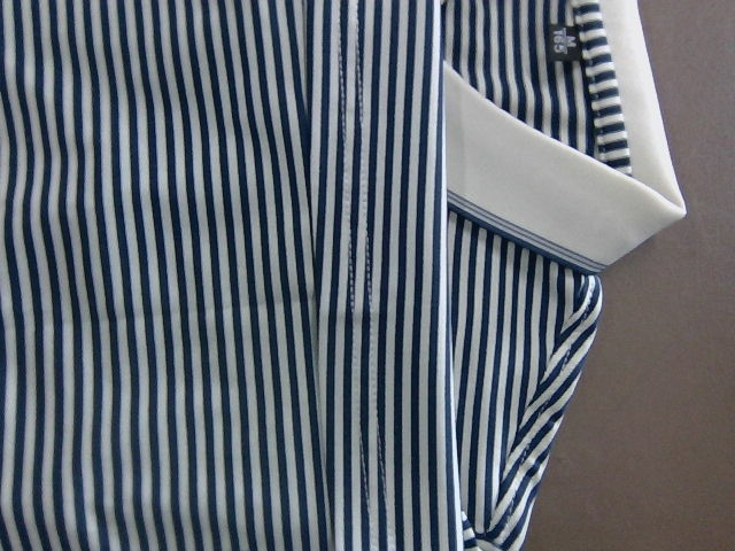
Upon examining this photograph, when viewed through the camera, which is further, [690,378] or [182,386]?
[690,378]

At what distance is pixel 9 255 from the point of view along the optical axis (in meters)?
0.185

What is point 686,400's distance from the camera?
215 millimetres

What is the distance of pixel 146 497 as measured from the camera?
0.187 m

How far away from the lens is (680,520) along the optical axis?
0.694 feet

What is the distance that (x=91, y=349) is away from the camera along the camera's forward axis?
189 millimetres

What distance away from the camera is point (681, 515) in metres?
0.212

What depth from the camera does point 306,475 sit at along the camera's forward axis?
193 millimetres

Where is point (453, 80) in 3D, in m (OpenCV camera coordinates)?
(0.032, -0.074, 0.203)

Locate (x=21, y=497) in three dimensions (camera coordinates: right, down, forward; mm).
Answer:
(-120, 77, 182)

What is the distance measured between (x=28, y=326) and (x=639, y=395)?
0.760 feet

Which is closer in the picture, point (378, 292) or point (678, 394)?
point (378, 292)

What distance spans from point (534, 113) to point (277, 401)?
5.80 inches

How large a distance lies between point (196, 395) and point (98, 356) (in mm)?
38

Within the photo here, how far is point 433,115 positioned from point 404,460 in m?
0.126

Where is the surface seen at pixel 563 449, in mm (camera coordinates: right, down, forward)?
(76, 69, 208)

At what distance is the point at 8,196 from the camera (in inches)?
7.34

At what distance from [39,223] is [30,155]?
0.026m

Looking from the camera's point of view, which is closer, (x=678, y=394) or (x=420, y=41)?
(x=420, y=41)

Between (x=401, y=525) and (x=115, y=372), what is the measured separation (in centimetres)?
11.6

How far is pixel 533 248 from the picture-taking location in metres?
0.203
